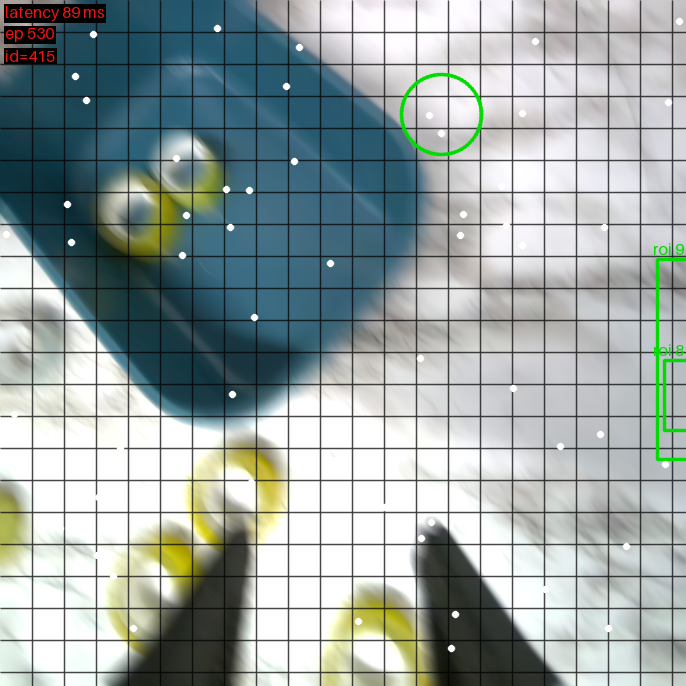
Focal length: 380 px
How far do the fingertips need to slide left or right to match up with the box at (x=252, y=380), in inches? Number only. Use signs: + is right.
-2.1
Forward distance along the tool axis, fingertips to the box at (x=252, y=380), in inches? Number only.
5.4
